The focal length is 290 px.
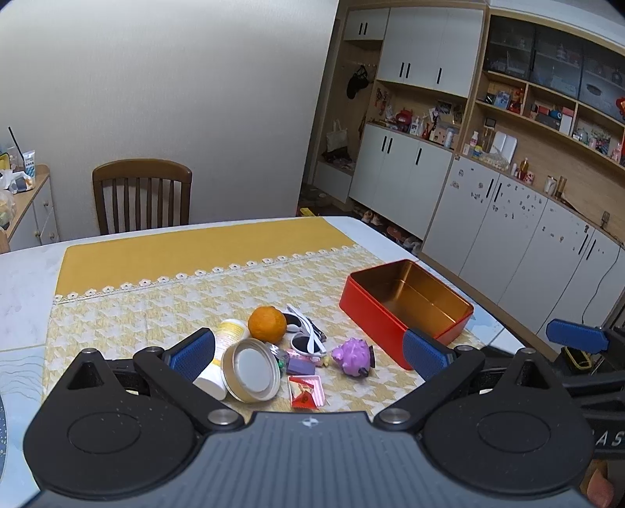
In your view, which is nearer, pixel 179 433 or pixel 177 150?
pixel 179 433

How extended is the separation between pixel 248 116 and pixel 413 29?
6.295 feet

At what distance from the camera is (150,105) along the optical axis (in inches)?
36.63

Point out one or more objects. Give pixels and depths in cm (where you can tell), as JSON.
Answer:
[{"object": "purple toy", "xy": [354, 356], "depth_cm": 35.9}, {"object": "empty red tin box", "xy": [404, 305], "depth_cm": 55.9}, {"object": "wooden chair", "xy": [142, 170], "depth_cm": 98.9}, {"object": "round tin lid", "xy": [251, 369], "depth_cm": 31.1}, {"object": "red packet", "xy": [306, 393], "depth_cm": 31.2}, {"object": "white tube", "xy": [215, 364]}]

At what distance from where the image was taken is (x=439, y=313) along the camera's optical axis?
0.530m

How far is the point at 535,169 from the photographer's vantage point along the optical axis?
1.647 m

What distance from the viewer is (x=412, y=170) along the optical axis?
2284 mm

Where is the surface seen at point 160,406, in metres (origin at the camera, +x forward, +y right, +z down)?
(0.059, -0.037, 0.036)

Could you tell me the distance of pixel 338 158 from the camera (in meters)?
3.171

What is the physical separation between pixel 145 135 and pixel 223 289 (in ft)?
3.014

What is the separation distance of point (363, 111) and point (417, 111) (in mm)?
666

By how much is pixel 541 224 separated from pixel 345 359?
190.9cm

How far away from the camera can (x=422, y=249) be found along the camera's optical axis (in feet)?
7.725

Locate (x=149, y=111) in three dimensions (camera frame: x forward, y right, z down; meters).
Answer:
(0.940, -0.646, -0.603)

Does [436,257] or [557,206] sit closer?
[557,206]

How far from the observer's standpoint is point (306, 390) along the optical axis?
0.338 m

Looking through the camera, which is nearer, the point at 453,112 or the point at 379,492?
the point at 379,492

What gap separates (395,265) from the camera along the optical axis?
563 millimetres
